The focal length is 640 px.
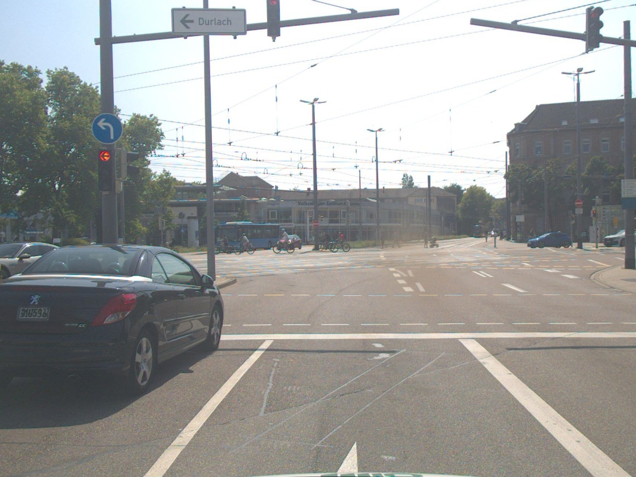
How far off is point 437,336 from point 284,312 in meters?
4.08

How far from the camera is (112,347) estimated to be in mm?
5884

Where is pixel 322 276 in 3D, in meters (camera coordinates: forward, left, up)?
(24.34, -0.19, -1.35)

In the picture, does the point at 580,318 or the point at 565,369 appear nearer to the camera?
the point at 565,369

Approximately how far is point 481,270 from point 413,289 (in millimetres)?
9048

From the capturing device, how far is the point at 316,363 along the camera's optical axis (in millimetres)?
7841

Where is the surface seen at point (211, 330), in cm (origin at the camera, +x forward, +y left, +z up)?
(827, 137, -112)

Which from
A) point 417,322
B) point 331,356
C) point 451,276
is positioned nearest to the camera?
point 331,356

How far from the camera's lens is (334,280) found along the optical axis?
2268 centimetres

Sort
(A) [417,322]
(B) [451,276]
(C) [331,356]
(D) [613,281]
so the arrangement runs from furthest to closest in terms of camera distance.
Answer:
1. (B) [451,276]
2. (D) [613,281]
3. (A) [417,322]
4. (C) [331,356]

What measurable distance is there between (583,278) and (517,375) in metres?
18.0

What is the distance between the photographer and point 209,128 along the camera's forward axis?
67.7ft

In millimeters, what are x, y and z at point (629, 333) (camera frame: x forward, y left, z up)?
(10295, -5059, -1472)

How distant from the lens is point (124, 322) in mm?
5928

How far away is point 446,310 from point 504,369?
6.05 meters

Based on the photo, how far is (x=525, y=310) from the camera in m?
13.5

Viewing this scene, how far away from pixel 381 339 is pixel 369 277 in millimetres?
14226

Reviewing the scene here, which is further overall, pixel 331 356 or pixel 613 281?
pixel 613 281

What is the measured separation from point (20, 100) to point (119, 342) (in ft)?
204

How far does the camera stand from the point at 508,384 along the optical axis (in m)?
6.74

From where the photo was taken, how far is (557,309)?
13.6 meters

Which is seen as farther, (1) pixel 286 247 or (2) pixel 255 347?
(1) pixel 286 247

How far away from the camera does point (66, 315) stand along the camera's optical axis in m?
5.88
